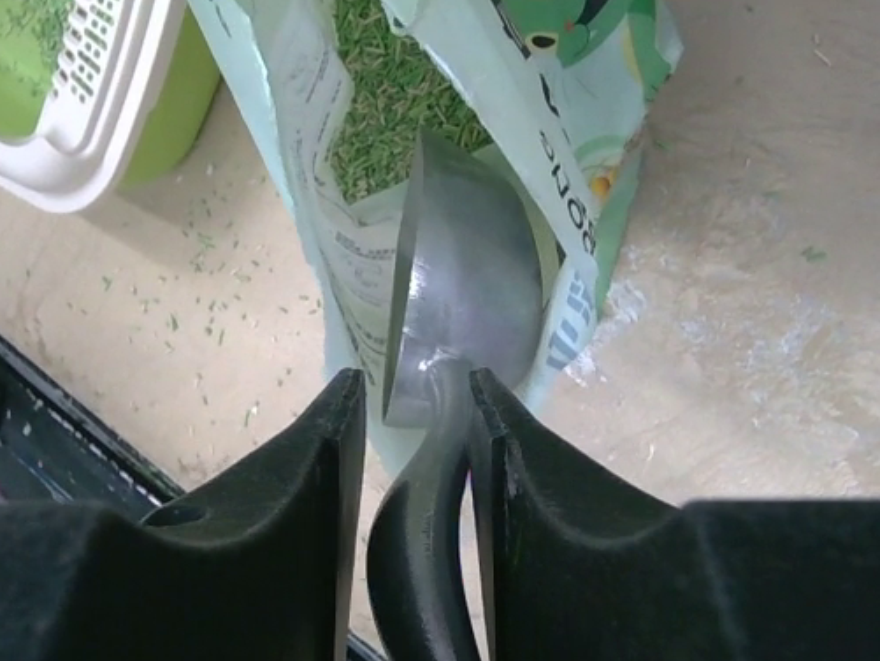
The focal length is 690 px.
How far apart sideways are the gripper tips and the litter box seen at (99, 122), and in what direction? left: 17.5 centimetres
If we only count the gripper's forward direction, how far is the litter box from the fingertips? about 23.3 centimetres
